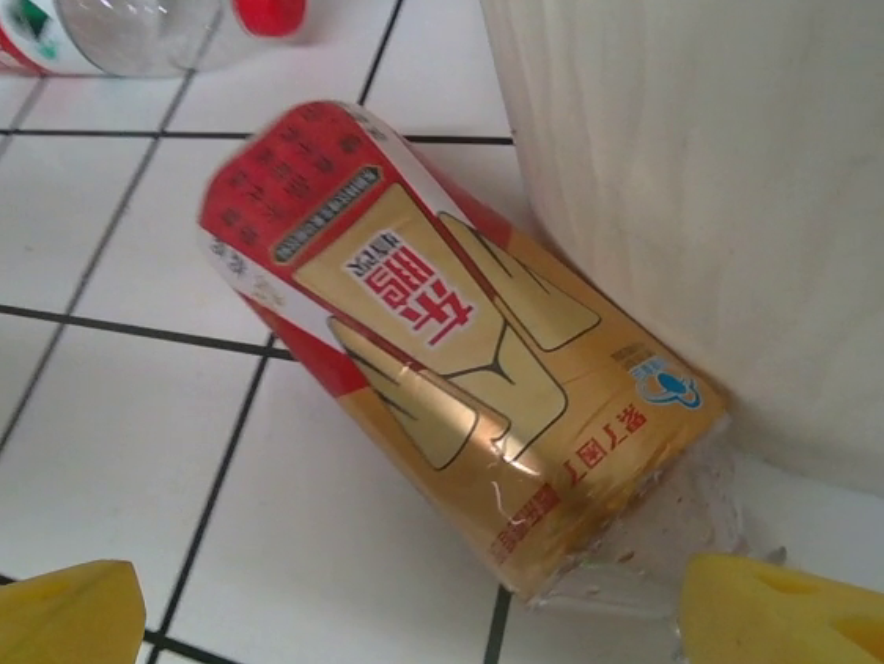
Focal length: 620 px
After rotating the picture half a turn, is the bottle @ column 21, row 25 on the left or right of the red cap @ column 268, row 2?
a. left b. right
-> b
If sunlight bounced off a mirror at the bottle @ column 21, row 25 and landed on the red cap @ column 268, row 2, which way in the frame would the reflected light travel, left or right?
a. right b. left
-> a
